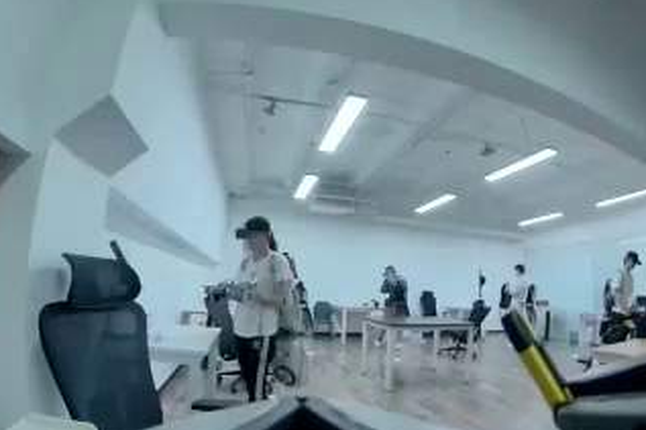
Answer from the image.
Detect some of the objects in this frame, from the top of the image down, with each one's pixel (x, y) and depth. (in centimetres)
1. white table: [392, 327], 328.0 cm
2. white table: [190, 347], 149.0 cm

